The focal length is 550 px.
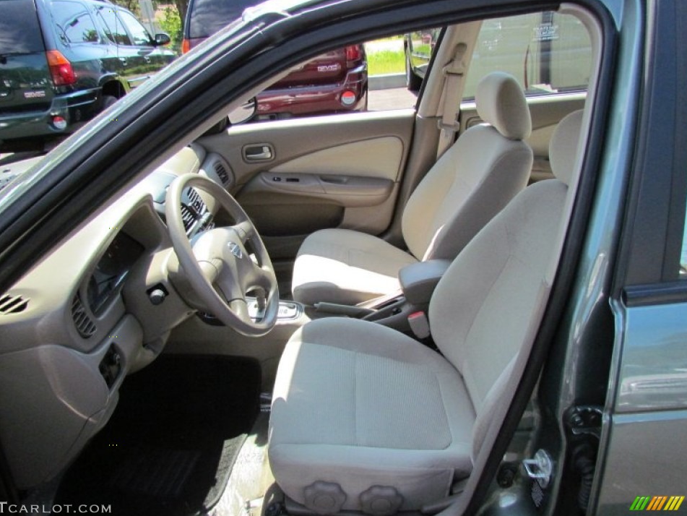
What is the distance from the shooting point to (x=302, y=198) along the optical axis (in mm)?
3105

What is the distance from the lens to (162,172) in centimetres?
229

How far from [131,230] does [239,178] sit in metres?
1.39

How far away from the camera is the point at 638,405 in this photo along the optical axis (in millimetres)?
871

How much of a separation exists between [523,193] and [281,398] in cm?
89

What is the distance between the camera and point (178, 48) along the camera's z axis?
32.7 ft

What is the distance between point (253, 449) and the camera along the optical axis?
1.90 m

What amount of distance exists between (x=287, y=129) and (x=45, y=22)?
3532mm

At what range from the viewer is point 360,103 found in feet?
16.7

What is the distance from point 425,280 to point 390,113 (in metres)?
1.43

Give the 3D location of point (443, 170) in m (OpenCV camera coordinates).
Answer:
(0.47, -0.41, 2.56)

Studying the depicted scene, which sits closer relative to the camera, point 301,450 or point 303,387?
point 301,450

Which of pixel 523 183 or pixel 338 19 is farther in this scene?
pixel 523 183

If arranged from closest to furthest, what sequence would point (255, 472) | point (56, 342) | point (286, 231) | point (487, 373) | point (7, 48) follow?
point (56, 342) → point (487, 373) → point (255, 472) → point (286, 231) → point (7, 48)

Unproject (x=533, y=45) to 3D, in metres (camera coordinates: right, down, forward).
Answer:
(1.07, -1.19, 3.10)

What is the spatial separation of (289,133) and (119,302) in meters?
1.71

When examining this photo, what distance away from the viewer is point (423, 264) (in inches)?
81.0

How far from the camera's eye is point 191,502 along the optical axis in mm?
1713

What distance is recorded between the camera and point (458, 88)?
9.13 ft

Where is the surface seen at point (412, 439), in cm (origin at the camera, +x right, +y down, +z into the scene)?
(18, 46, 142)

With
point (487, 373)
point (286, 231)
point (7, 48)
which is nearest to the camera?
point (487, 373)

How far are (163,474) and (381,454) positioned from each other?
90cm

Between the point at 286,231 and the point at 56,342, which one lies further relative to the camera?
the point at 286,231
